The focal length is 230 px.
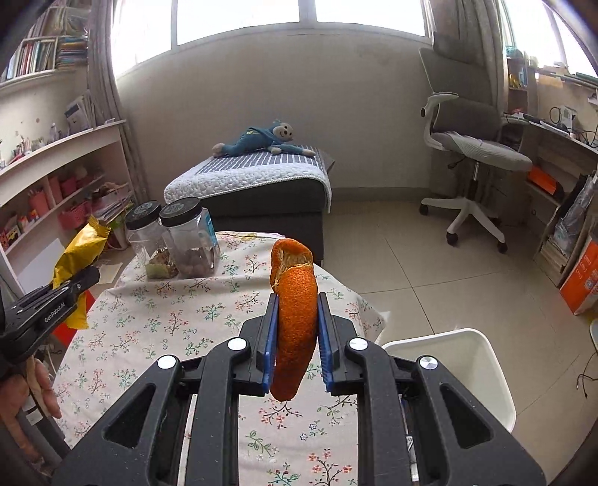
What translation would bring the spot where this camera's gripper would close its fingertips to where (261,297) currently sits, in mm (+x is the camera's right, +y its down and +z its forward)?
(-70, 63, 288)

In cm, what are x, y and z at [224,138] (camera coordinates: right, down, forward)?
(-41.7, -59.0, 114.8)

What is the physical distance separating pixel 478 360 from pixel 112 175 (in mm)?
1822

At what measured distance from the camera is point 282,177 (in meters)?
0.655

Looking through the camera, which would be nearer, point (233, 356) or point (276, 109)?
point (233, 356)

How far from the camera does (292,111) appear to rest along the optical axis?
108.1 centimetres

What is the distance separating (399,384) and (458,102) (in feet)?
4.291

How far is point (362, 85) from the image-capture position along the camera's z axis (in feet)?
3.261

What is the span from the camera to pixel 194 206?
40.7 cm

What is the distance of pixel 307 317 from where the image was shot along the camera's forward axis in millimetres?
102

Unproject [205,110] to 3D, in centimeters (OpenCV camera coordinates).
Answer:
(-52.0, -74.1, 104.4)

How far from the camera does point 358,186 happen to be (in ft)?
4.360

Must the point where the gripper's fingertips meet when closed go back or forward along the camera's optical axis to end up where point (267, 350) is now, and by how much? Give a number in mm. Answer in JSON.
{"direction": "back", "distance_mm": 53}

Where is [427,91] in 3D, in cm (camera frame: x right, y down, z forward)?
(74.7, -88.8, 97.1)

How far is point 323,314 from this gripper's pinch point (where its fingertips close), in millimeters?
30

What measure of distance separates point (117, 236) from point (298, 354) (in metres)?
1.432

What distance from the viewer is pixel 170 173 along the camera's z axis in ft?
4.046

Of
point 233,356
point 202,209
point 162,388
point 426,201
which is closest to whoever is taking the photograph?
point 162,388

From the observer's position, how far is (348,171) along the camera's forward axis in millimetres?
1279

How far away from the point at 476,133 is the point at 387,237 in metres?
0.810

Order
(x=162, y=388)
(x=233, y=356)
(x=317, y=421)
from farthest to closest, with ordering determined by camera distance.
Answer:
(x=317, y=421), (x=233, y=356), (x=162, y=388)

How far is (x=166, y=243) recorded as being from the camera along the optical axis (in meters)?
0.419

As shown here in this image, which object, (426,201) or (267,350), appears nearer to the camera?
(267,350)

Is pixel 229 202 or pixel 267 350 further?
pixel 229 202

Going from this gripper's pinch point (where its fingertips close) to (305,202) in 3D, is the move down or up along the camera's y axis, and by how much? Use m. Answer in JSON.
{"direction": "up", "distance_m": 0.163}

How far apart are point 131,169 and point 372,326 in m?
1.516

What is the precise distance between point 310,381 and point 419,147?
1.378m
